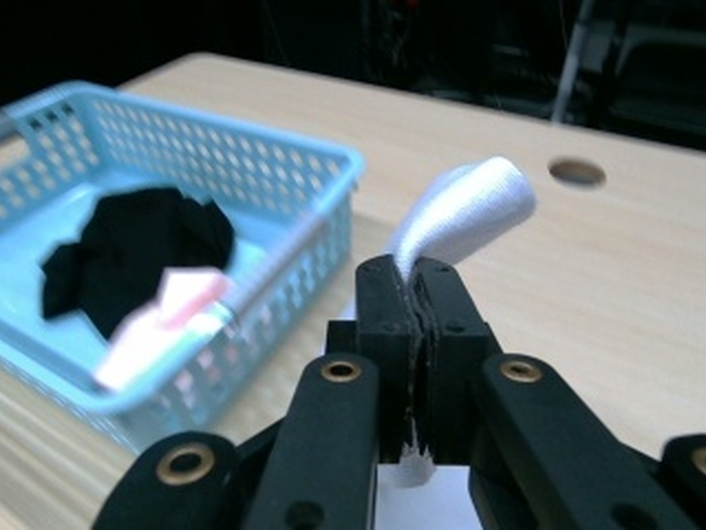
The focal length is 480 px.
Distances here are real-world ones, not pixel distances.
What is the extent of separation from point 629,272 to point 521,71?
183.8cm

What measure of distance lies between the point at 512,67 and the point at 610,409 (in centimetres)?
195.0

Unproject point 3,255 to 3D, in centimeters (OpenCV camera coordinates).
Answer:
(-27.5, -0.8, 37.6)

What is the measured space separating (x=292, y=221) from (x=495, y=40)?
150.3cm

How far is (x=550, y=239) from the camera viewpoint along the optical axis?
36.8 cm

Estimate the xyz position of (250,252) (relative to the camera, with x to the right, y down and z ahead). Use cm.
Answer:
(-7.8, -0.9, 36.6)

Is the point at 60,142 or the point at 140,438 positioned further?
the point at 60,142

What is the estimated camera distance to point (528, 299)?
32.5cm

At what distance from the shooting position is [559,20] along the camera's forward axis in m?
1.713

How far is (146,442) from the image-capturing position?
218mm

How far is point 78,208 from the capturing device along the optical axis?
41.8cm

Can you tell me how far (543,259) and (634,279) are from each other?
6.2 centimetres

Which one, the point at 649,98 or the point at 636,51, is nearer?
the point at 649,98

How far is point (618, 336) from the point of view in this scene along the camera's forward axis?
299 mm

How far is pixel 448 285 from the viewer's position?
0.312 ft

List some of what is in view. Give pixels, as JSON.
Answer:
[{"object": "white cloth", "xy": [466, 199]}]

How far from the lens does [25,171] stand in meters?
0.395

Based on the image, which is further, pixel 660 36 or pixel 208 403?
pixel 660 36
